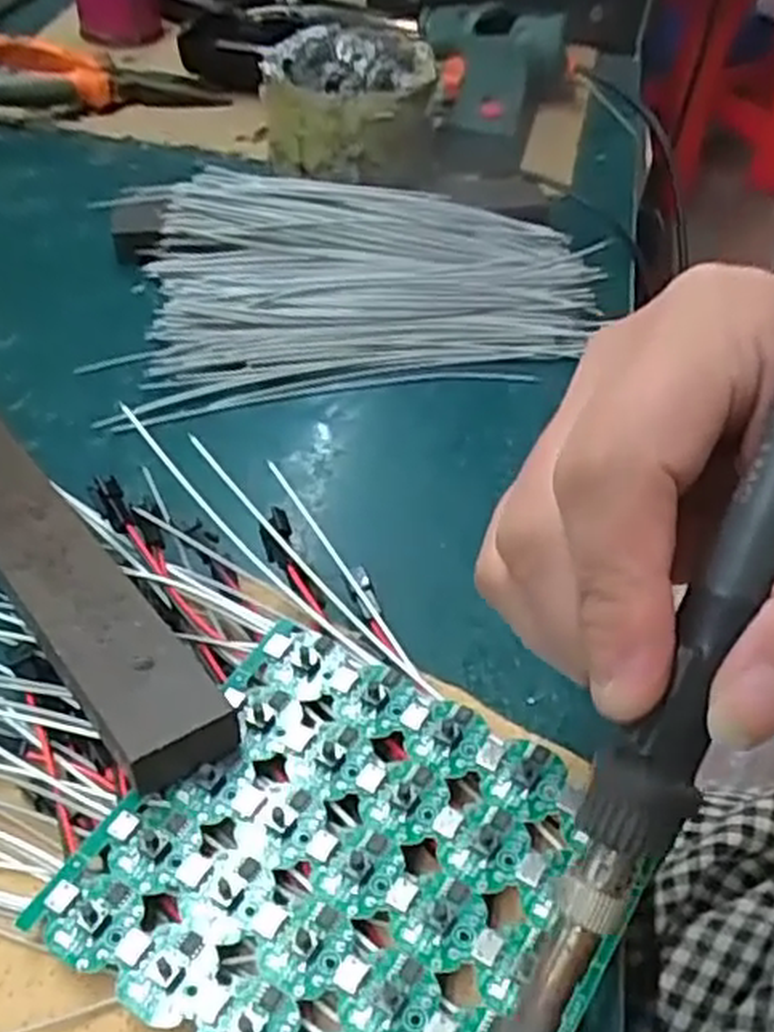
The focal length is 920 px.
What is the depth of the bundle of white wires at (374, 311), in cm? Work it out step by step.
Endpoints: (83, 367), (596, 291)
Actual span: about 22.9 cm
Span in the image = sqrt((596 - 83)^2 + (367 - 291)^2) = 519 px
Depth = focal length * actual span / span in the image = 920 * 22.9 / 519 = 40.6 cm
